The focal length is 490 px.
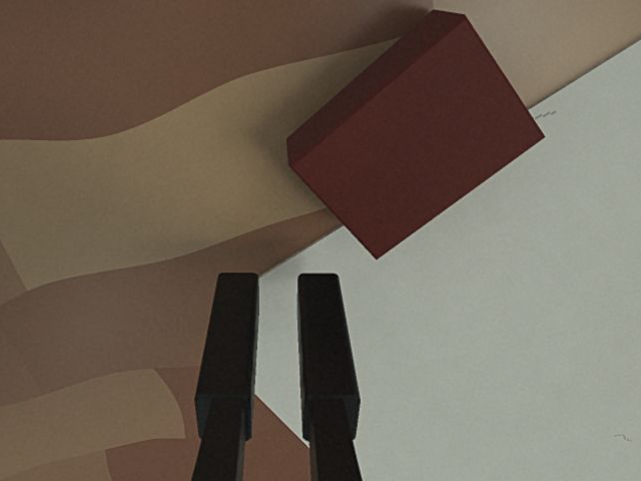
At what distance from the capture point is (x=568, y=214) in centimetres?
12.5

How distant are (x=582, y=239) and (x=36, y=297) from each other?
14.1cm

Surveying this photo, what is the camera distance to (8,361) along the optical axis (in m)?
0.133

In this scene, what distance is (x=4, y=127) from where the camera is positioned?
104 millimetres

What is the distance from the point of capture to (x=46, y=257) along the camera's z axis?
12.0 cm

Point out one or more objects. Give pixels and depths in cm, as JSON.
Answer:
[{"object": "block", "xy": [413, 133], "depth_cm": 9.2}]

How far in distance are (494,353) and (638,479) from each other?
0.264 ft

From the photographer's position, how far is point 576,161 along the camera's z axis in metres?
0.119

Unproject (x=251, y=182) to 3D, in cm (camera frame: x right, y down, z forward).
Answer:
(-1.6, -1.4, 11.5)

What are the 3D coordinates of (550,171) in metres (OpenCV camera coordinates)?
(0.053, -0.016, 0.120)

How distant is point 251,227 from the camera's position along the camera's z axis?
0.121 m

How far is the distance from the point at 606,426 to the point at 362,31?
0.463ft

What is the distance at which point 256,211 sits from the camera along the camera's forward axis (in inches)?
4.69

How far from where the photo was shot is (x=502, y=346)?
14.3 centimetres
